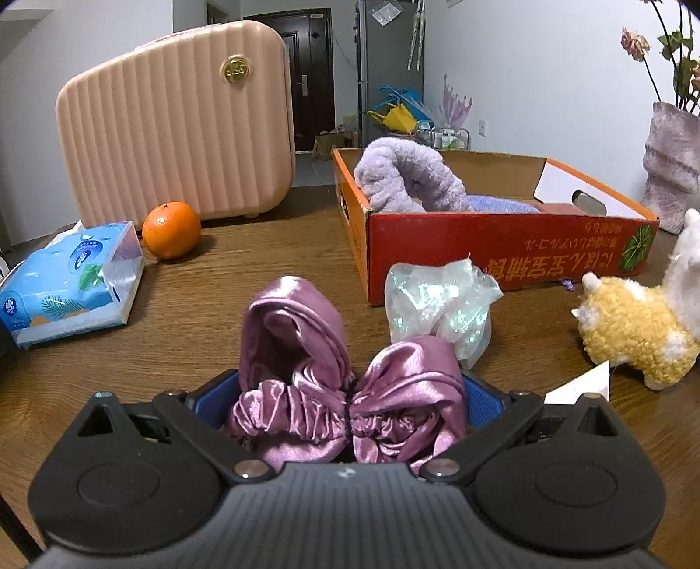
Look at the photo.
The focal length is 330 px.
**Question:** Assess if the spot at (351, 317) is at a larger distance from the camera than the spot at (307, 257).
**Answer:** nope

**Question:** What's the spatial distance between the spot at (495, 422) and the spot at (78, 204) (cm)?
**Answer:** approximately 47.0 cm

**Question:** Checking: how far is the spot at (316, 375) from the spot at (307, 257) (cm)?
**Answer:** approximately 17.5 cm

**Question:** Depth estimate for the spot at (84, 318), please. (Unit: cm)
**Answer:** approximately 19.0 cm

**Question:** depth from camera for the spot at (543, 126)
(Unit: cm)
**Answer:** approximately 100.4 cm

